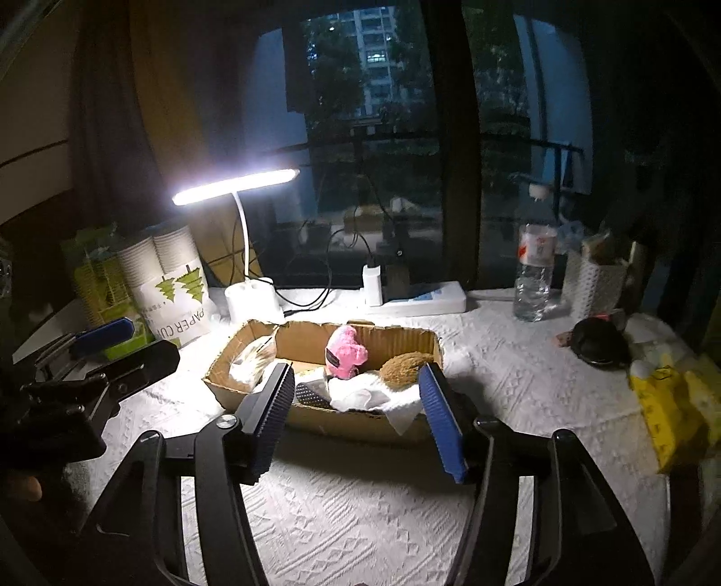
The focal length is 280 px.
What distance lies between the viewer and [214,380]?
0.297 m

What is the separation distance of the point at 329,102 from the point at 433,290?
0.442 metres

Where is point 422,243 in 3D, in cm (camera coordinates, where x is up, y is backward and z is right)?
(11.3, -60.0, 14.8)

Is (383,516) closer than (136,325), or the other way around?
(383,516)

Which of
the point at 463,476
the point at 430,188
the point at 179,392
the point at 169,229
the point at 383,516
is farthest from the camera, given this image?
the point at 430,188

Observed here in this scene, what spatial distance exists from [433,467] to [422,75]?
654 mm

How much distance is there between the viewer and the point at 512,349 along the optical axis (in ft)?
1.180

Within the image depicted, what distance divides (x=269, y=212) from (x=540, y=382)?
1.952ft

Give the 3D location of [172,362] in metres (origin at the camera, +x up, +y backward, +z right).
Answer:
(-0.035, -0.117, -0.094)

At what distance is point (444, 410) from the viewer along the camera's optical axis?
90 millimetres

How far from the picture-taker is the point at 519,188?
0.485 metres

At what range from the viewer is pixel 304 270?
641mm

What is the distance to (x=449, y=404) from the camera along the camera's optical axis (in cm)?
9.0

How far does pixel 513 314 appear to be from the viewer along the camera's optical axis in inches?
17.11

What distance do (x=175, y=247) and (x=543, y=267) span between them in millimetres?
589

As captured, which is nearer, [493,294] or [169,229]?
[169,229]

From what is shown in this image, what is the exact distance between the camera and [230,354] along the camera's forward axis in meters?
0.337

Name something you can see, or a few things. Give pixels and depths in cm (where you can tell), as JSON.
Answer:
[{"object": "brown plush", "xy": [403, 364], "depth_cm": 27.6}, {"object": "pink plush", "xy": [345, 352], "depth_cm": 31.7}, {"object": "shallow cardboard box", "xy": [343, 426], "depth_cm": 24.8}, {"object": "white cloth", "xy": [379, 399], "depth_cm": 21.9}, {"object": "yellow pack", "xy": [672, 406]}]
